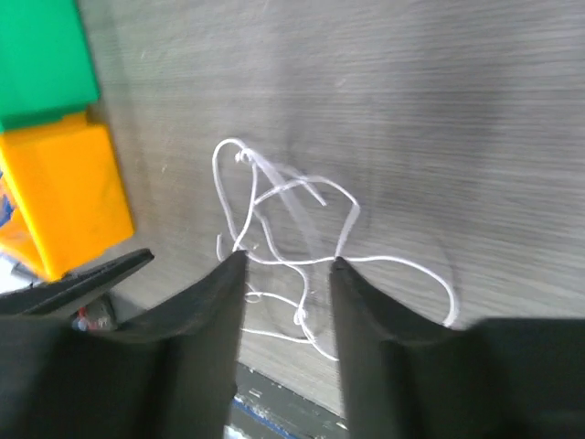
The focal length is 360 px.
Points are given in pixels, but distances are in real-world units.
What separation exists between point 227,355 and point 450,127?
118 mm

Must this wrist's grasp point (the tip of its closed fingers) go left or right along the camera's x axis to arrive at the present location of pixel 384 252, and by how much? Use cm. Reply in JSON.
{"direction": "right", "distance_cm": 4.9}

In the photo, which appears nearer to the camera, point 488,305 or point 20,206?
point 488,305

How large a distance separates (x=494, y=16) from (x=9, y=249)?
0.401m

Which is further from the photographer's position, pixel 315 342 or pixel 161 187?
pixel 161 187

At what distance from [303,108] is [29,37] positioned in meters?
0.193

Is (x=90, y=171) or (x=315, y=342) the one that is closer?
(x=315, y=342)

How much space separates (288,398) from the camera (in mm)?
296

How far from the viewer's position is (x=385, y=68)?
0.485ft

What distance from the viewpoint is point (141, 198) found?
1.004ft

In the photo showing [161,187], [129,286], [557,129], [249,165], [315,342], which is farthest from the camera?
[129,286]

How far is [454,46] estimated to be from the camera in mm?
130

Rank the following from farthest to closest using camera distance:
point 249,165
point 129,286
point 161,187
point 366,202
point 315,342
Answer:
point 129,286 > point 161,187 > point 315,342 > point 249,165 > point 366,202

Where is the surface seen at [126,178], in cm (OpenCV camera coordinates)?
(-14.4, -3.5, 30.7)

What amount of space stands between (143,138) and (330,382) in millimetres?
226

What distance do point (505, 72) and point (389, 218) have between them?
3.02 inches

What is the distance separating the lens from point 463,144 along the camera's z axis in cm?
14.2

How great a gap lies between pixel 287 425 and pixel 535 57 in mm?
320

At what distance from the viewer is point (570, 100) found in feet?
0.385

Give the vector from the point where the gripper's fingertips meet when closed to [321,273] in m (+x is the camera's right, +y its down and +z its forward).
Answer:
(0.019, 0.015, 0.067)

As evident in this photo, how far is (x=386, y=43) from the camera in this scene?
14.4cm

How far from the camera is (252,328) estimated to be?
285mm

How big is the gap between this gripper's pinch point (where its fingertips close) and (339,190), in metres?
0.055

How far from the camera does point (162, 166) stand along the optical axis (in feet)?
0.884

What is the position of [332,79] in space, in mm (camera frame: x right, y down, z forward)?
(17, -64, 163)

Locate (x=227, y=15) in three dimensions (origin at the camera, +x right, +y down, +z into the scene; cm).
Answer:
(-3.4, -10.5, 18.2)

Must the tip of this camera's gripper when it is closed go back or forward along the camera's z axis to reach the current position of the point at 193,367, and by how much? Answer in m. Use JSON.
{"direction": "back", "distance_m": 0.081}
